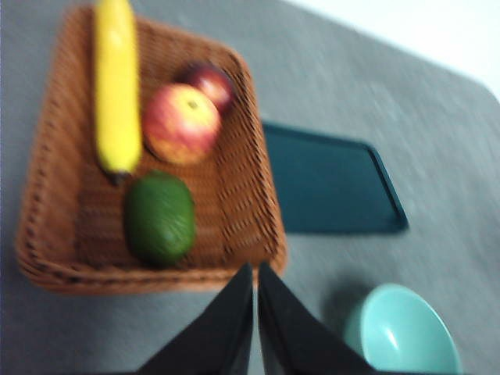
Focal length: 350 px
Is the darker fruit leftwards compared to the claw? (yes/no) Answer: Yes.
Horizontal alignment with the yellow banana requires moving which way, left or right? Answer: Left.
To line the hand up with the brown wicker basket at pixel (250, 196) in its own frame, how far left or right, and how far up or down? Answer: 0.6 cm to the left; 5.7 cm down.
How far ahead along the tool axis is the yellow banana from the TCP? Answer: 22.8 cm.
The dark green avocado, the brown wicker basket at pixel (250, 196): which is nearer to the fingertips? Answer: The dark green avocado.
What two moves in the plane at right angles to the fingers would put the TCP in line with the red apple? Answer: 6.8 cm to the left; 1.5 cm up.
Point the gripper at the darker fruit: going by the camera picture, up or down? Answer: Up.
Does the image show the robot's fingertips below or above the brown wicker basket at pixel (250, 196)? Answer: Below.
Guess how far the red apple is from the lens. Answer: 31.5 cm.
